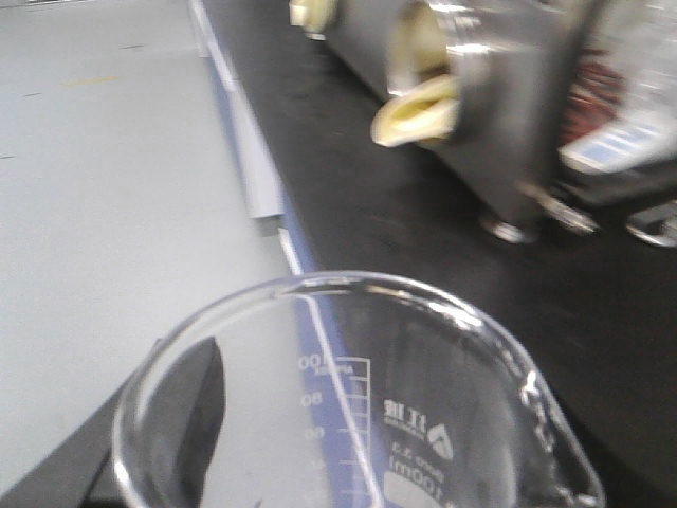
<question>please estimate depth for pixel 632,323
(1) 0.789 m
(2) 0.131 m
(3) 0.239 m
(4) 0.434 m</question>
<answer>4</answer>
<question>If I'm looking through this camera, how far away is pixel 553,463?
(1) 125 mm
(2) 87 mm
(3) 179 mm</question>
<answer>2</answer>
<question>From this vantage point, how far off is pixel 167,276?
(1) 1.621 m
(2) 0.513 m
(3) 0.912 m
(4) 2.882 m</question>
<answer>1</answer>
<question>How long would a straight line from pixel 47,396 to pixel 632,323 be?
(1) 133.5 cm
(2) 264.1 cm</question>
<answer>1</answer>
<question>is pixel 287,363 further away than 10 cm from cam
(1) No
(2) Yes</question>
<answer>2</answer>
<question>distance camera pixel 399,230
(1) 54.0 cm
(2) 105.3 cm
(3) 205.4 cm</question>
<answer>1</answer>
